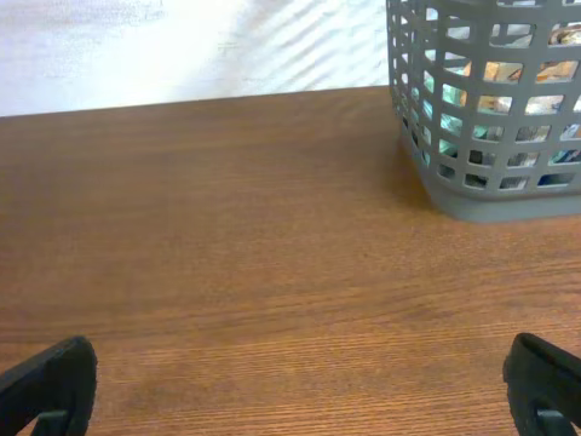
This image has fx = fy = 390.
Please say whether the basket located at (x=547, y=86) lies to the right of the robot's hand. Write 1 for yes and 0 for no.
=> 1
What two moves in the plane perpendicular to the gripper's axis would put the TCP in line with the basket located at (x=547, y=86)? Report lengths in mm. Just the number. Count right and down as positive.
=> (147, -39)
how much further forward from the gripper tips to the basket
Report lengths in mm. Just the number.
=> 188
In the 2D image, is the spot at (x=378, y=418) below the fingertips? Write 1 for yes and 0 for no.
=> 1
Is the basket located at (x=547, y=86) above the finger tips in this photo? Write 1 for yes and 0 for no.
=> 1
